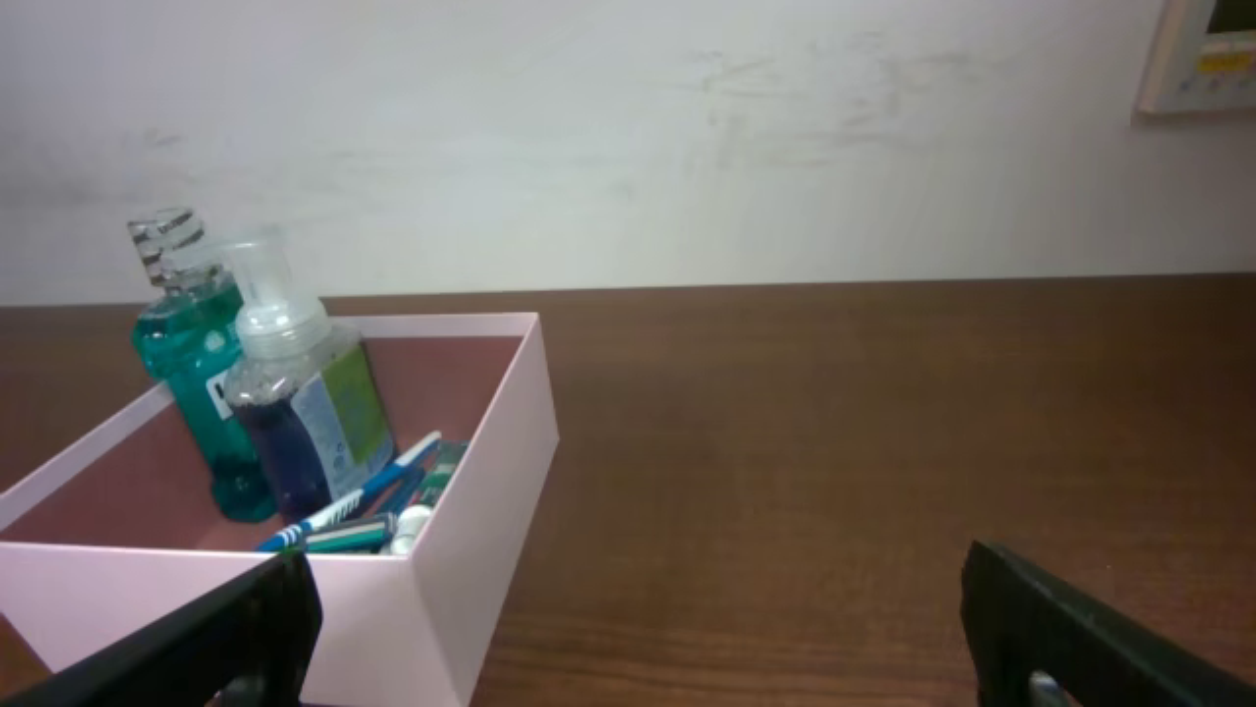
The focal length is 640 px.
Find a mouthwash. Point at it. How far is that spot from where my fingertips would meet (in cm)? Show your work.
Where the fingertips would meet: at (621, 585), depth ≈ 9.5 cm
Mouthwash: at (185, 340), depth ≈ 31.8 cm
Forward = object depth − fingertip depth = 31.8 − 9.5 = 22.3 cm
Right of the fingertips ≈ -22.0 cm
Down from the fingertips ≈ -4.0 cm
Total distance = √(forward² + right² + down²) = √(22.3² + (-22.0)² + (-4.0)²) = 31.6 cm
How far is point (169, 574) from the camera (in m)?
0.227
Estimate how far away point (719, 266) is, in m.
0.619
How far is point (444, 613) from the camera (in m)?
0.239
